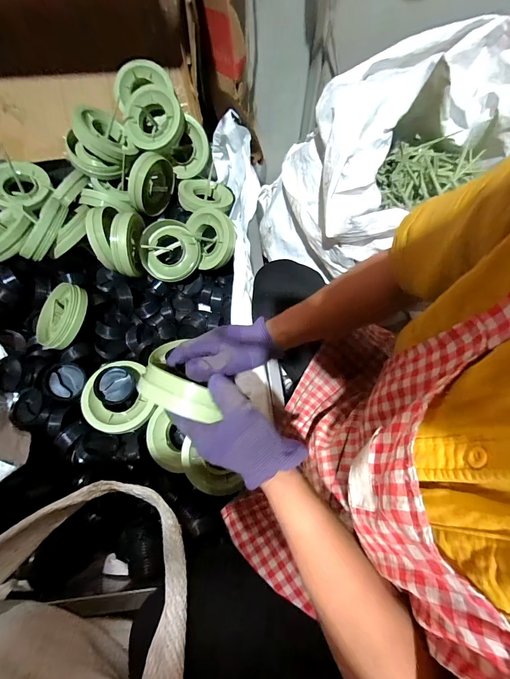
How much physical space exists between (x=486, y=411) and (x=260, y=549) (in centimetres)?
31.6

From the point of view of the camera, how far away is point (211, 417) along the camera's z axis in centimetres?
30.0

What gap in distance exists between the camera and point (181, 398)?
29.5 centimetres

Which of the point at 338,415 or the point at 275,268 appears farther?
the point at 275,268

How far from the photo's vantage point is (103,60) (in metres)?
0.98

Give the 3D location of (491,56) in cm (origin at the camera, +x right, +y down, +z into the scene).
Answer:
(44.7, -53.5, 55.2)

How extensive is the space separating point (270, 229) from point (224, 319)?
0.808 feet

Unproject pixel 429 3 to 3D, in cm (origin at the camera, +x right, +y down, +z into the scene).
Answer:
(30.5, -58.9, 51.1)

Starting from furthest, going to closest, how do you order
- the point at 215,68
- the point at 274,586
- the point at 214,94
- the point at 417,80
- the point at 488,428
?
the point at 214,94 > the point at 215,68 > the point at 417,80 > the point at 274,586 > the point at 488,428

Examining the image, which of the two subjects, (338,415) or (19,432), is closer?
(338,415)

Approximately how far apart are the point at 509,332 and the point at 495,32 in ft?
2.27

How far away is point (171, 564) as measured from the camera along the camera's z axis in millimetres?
354

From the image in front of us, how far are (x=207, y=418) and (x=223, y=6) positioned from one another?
680 mm

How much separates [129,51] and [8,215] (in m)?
0.76

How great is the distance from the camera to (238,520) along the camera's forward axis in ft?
1.30

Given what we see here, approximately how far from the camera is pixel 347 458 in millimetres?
351

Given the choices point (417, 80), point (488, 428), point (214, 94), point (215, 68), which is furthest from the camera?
point (214, 94)

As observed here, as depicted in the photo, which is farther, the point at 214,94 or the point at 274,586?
the point at 214,94

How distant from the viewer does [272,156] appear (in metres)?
0.81

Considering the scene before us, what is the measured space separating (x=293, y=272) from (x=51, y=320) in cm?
48.5

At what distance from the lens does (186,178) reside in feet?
2.41

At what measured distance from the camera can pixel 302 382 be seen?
18.01 inches

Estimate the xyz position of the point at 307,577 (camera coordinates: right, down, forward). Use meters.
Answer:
(0.043, 0.195, 0.239)
